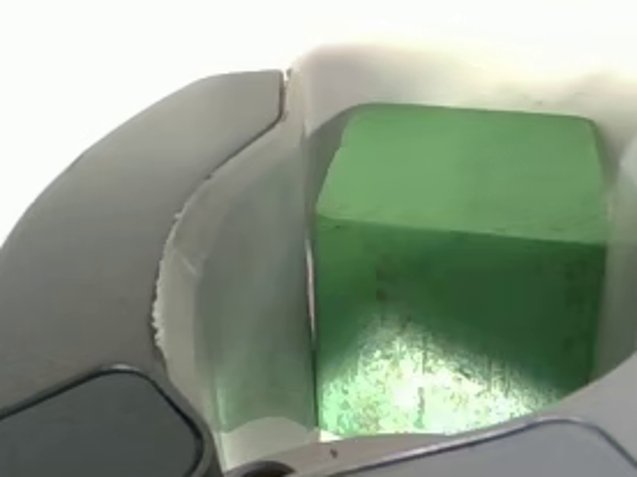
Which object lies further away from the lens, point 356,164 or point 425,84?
point 425,84
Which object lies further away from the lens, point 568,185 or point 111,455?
point 568,185
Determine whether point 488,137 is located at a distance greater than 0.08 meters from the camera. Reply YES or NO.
YES
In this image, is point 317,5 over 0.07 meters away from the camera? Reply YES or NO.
YES
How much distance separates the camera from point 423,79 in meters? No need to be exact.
0.15
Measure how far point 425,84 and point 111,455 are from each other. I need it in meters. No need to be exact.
0.10
